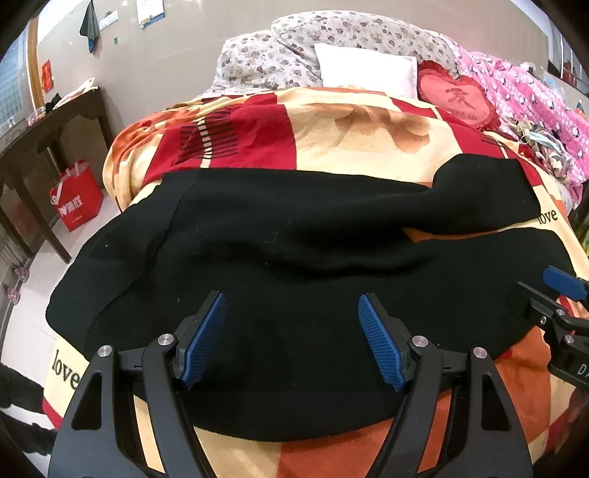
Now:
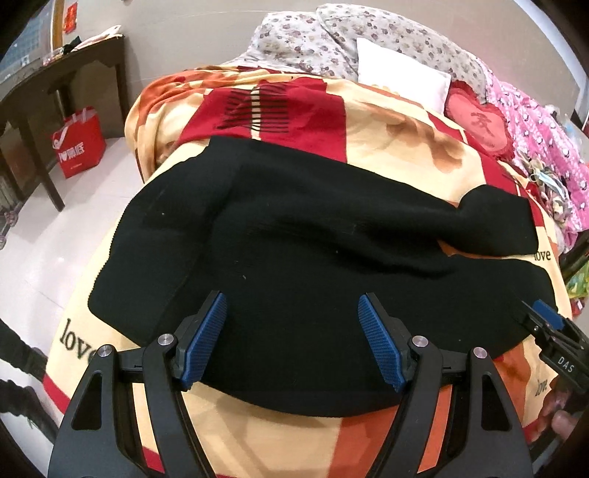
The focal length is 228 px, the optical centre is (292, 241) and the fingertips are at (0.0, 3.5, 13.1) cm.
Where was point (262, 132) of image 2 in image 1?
[214, 159]
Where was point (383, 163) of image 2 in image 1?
[337, 160]
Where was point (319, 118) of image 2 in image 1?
[266, 131]
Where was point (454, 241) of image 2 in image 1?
[426, 225]
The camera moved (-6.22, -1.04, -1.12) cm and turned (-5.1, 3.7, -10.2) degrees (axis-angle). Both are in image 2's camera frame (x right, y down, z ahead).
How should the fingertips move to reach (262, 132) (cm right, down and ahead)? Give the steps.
Same point in image 1: (214, 159)
Lens distortion: too large to triangulate
Depth by eye ≈ 28.2 cm
Right of the camera ≈ -4.0 cm
Down from the camera ≈ -14.8 cm
From the fingertips = (right, down, depth) - fingertips = (-4.0, -14.8, 28.2) - (0.0, 3.5, 13.1) = (-4.0, -18.3, 15.1) cm
Between the fingers? no
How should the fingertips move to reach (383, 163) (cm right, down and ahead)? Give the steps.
Same point in image 1: (337, 160)
Lens distortion: too large to triangulate
Depth by eye ≈ 27.6 cm
Right of the camera ≈ 12.3 cm
Down from the camera ≈ -10.4 cm
From the fingertips = (right, down, depth) - fingertips = (12.3, -10.4, 27.6) - (0.0, 3.5, 13.1) = (12.3, -13.9, 14.5) cm
Between the fingers? no
